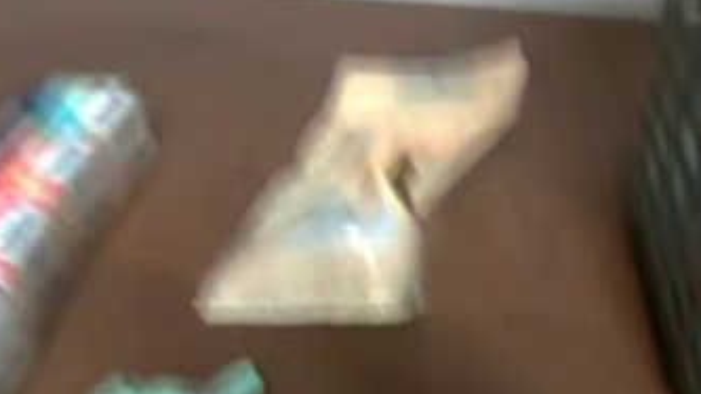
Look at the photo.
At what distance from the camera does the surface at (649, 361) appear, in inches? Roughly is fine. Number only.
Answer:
14
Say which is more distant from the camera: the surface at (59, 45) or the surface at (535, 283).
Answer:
surface at (59, 45)
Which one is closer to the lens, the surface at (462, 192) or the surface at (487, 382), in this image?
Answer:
surface at (487, 382)
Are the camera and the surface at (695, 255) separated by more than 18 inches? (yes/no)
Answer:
no
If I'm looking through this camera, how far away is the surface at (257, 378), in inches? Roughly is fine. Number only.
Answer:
13
